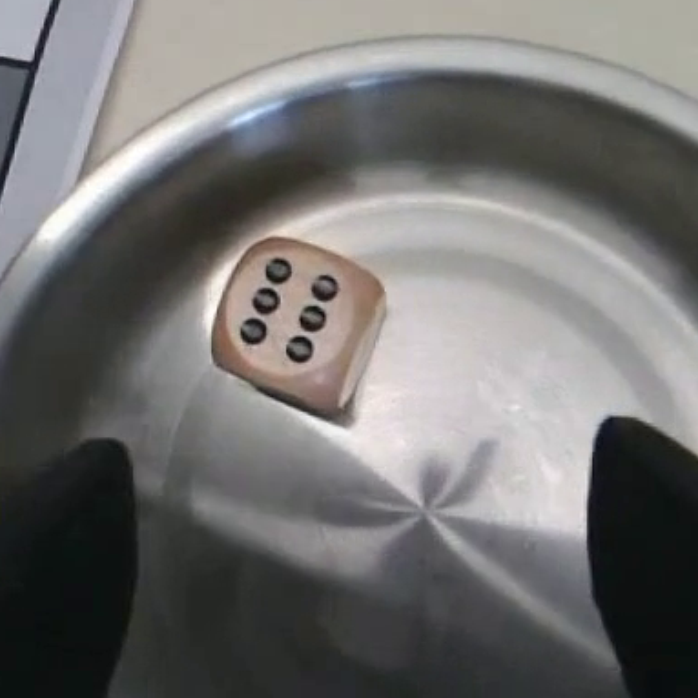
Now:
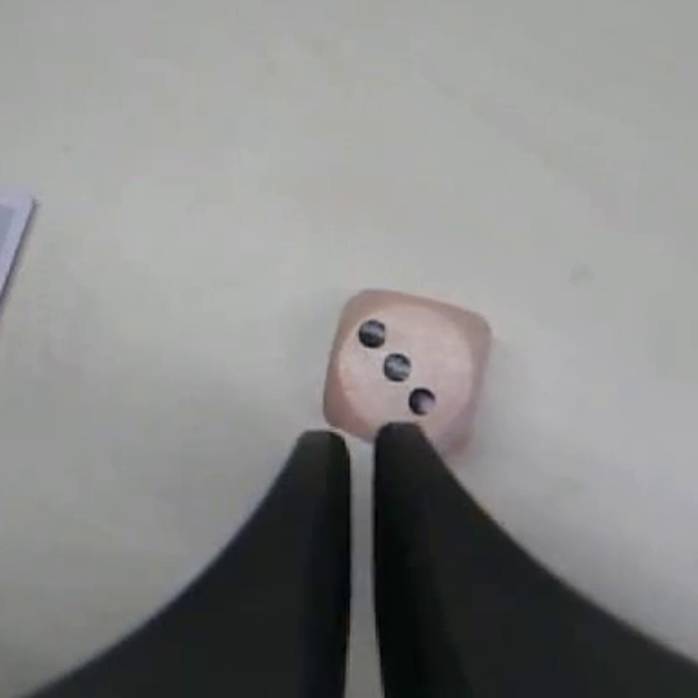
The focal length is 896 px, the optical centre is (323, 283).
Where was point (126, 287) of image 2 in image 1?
out of view
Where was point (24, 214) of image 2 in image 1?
out of view
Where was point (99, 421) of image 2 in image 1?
out of view
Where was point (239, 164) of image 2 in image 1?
out of view
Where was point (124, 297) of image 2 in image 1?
out of view
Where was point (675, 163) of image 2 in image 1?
out of view
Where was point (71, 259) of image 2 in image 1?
out of view
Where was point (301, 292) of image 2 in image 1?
out of view
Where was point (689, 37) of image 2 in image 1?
out of view
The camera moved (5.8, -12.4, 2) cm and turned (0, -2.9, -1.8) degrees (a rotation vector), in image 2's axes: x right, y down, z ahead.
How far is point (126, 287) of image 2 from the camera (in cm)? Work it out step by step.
Match in image 1: out of view, so can't triangulate
Depth by eye ≈ 20.9 cm
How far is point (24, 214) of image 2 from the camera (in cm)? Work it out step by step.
Match in image 1: out of view, so can't triangulate
Depth by eye ≈ 21.4 cm
